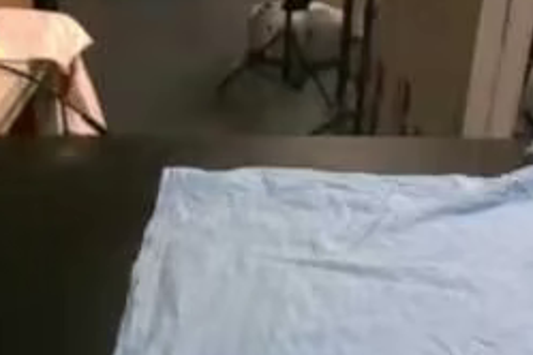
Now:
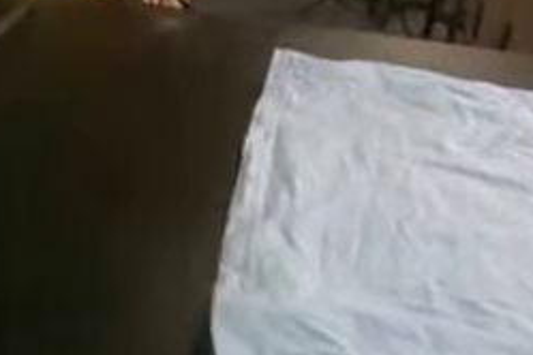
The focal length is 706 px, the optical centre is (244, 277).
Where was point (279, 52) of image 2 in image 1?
[168, 171]
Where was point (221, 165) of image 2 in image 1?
[114, 295]
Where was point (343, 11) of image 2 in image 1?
[260, 79]
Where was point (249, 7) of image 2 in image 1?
[170, 86]
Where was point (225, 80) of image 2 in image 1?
[118, 206]
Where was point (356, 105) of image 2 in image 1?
[239, 215]
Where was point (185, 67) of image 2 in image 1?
[81, 198]
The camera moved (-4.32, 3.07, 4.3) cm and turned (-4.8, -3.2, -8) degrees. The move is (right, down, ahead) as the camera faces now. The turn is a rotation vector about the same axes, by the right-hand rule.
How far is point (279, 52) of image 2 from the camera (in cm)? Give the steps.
Same point in image 1: (168, 171)
Lens distortion: small
Corrected for the turn = (168, 171) rotated by (4.8, 3.2, 8) degrees = (226, 103)
Disparity in x = 226 - 279 = -53 px
Pixels from centre = 226 - 244 = -18 px
Depth = (focal length * move right - pixels from centre * move ahead) / disparity = (706 * (-4.32) - (-18) * 4.3) / (-53) = (-3049.92 - (-77.4)) / (-53) = -2972.52 / (-53) = 56.1 cm
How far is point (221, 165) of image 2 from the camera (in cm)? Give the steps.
Same point in image 1: (114, 295)
Lens distortion: small
Corrected for the turn = (114, 295) rotated by (4.8, 3.2, 8) degrees = (157, 221)
Disparity in x = 157 - 221 = -64 px
Pixels from centre = 157 - 244 = -87 px
Depth = (focal length * move right - pixels from centre * move ahead) / disparity = (706 * (-4.32) - (-87) * 4.3) / (-64) = (-3049.92 - (-374.1)) / (-64) = -2675.82 / (-64) = 41.8 cm
